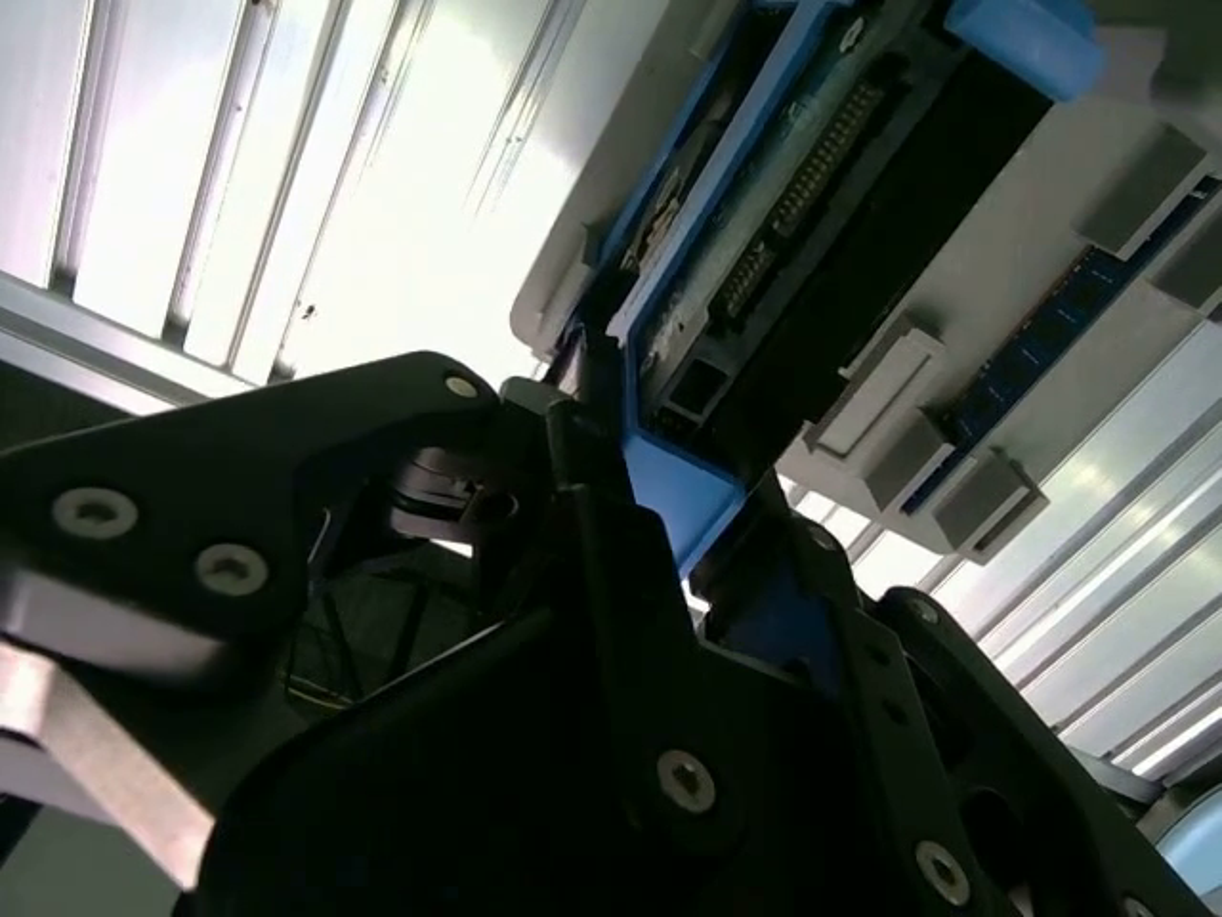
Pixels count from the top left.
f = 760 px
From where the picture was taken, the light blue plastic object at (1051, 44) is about 80 mm away.
